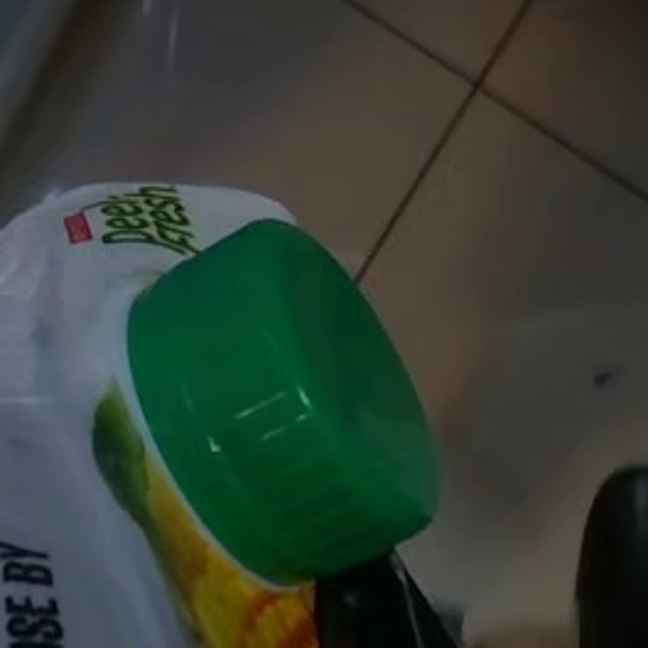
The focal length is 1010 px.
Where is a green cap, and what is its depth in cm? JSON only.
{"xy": [276, 398], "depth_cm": 6.9}
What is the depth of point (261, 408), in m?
0.069
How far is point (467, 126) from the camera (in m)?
0.692
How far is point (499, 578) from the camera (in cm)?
70.0
